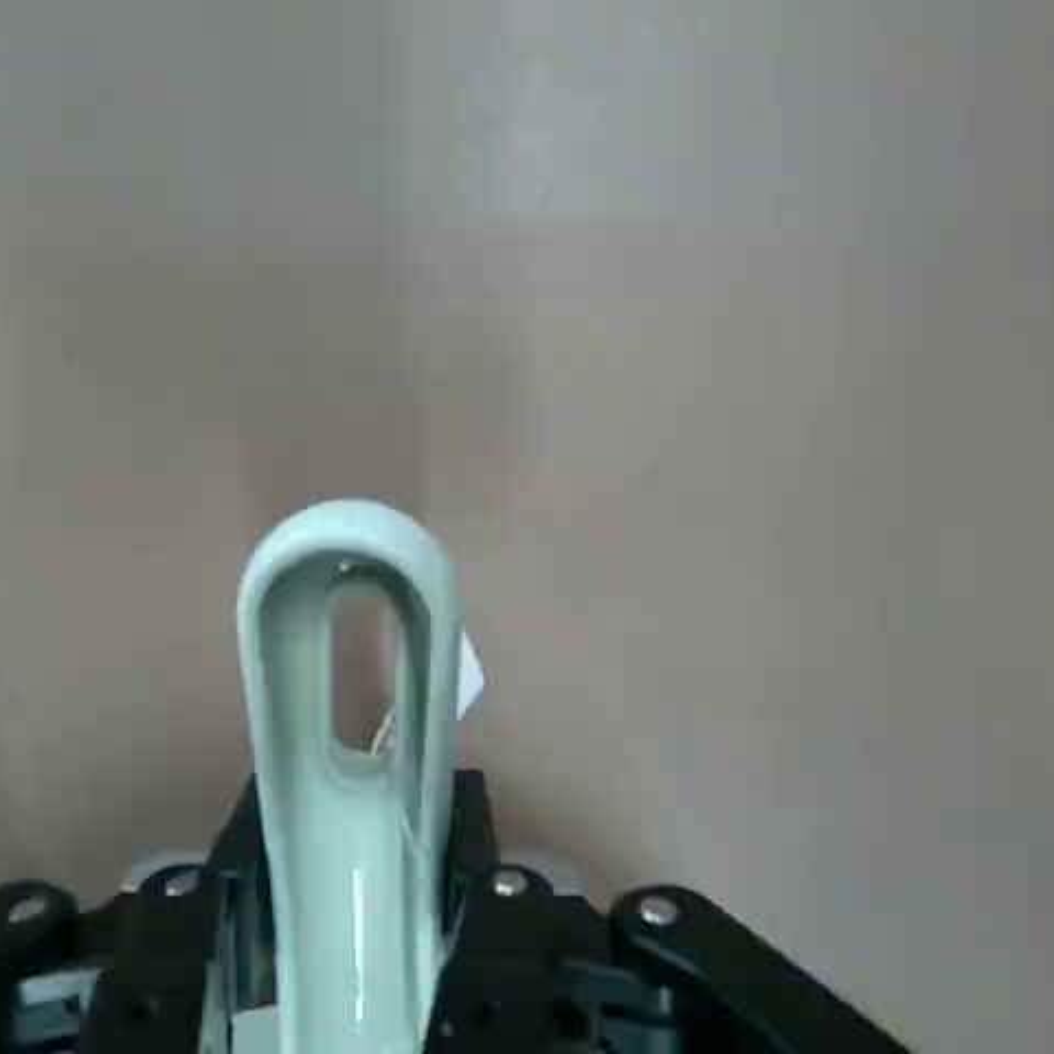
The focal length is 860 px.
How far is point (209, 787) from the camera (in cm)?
25.4
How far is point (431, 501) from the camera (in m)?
0.244
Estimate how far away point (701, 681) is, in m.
0.246
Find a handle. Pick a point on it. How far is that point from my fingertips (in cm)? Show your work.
Where the fingertips would meet: at (371, 815), depth ≈ 15.6 cm
Handle: at (352, 817), depth ≈ 15.9 cm
Ahead = object depth - fingertip depth = 15.9 - 15.6 = 0.3 cm
Right of the fingertips ≈ -0.4 cm
Down from the fingertips ≈ 0.1 cm
Straight-line distance = √(ahead² + right² + down²) = √(0.3² + (-0.4)² + 0.1²) = 0.5 cm
